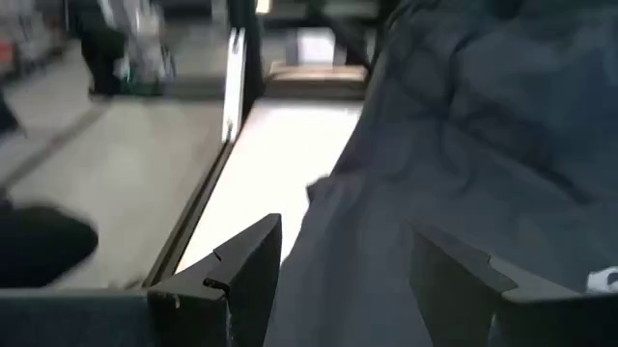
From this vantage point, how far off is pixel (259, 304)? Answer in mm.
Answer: roughly 78 mm
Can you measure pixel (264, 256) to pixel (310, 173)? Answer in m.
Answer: roughly 0.303 m
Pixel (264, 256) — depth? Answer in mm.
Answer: roughly 80 mm
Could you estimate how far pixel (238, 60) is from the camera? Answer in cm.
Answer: roughly 43.4 cm
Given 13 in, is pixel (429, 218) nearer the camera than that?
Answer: yes
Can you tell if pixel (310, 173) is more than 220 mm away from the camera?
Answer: yes
